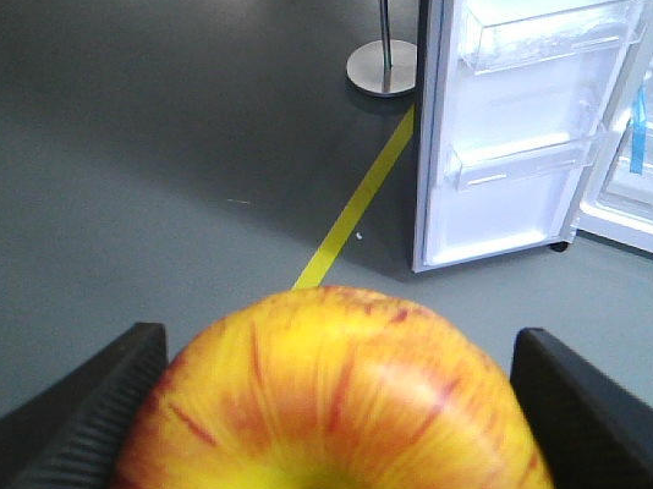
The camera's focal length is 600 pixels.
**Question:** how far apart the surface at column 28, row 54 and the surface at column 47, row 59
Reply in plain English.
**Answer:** 0.09 m

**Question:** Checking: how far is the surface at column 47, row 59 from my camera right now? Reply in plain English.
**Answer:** It's 2.16 m away.

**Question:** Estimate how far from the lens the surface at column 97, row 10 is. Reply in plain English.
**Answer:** 2.32 m from the camera.

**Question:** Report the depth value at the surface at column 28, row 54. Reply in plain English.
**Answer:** 2.19 m or so.

